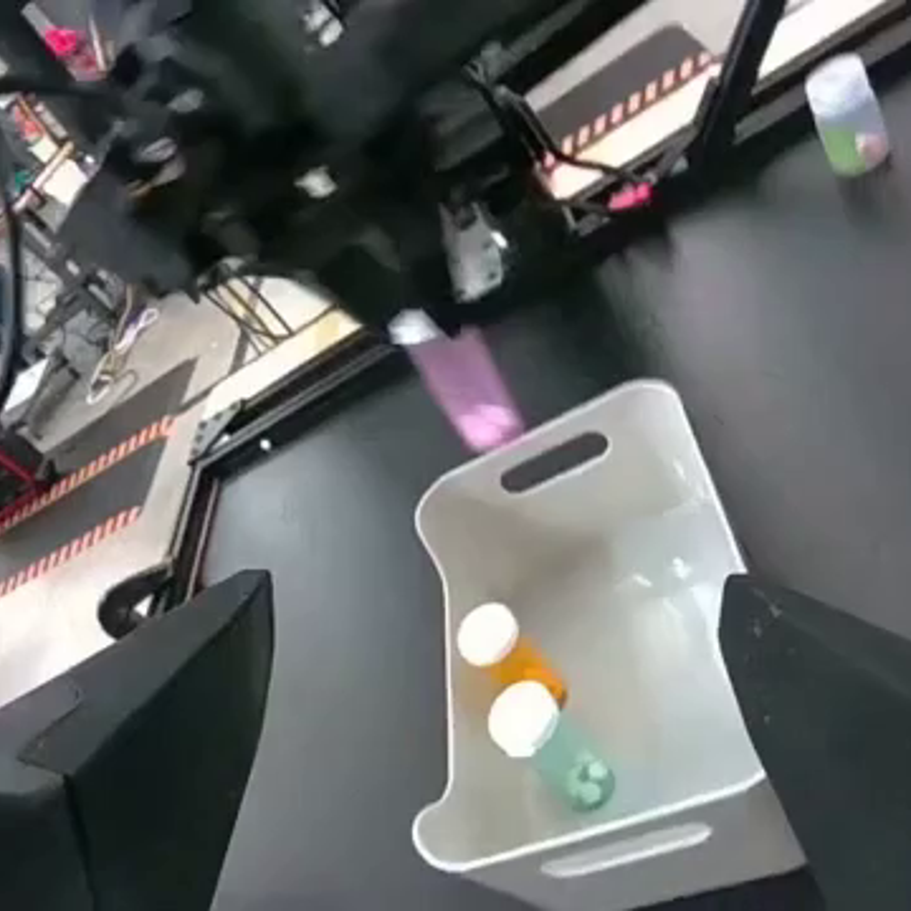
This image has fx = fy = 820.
1. Which is farther from the spot the photo was taken from, the white cap near (525, 717) or the white bin?
The white bin.
2. Let's figure out how wide the white cap near (525, 717) is. Report lengths in meters.
Approximately 0.028 m.
